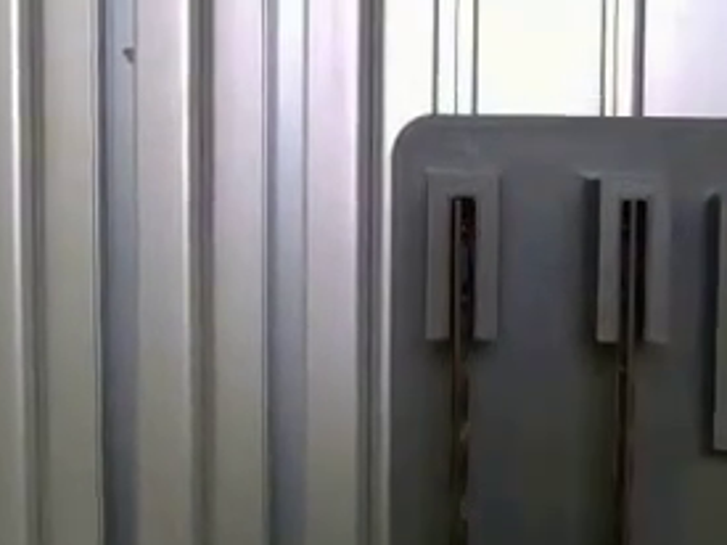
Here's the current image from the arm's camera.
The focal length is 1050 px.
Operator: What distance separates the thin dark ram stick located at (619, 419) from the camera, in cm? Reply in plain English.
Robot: Relative to the camera, the thin dark ram stick located at (619, 419) sits at a depth of 23.4 centimetres.
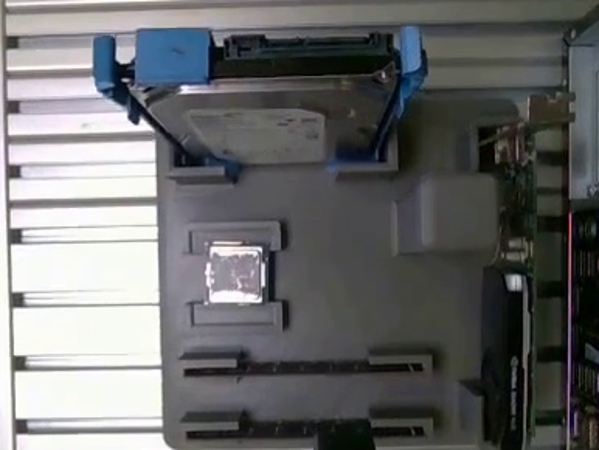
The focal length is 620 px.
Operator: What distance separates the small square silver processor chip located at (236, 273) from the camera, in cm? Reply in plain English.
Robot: Relative to the camera, the small square silver processor chip located at (236, 273) sits at a depth of 35.2 centimetres.
